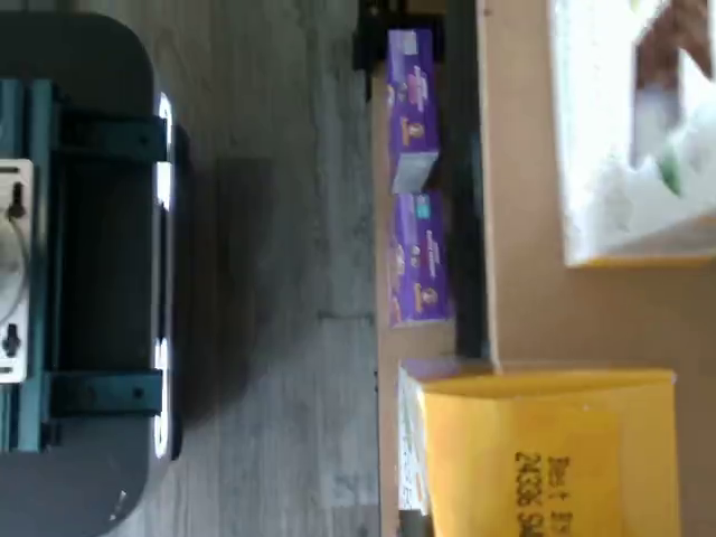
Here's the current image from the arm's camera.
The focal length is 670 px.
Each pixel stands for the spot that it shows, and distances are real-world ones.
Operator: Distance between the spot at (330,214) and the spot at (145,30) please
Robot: 16.1 inches
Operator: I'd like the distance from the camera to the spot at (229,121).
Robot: 41.2 inches
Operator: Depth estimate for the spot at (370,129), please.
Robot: 41.7 inches
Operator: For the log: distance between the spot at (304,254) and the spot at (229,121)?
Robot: 9.4 inches
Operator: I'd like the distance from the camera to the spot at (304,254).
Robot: 40.5 inches
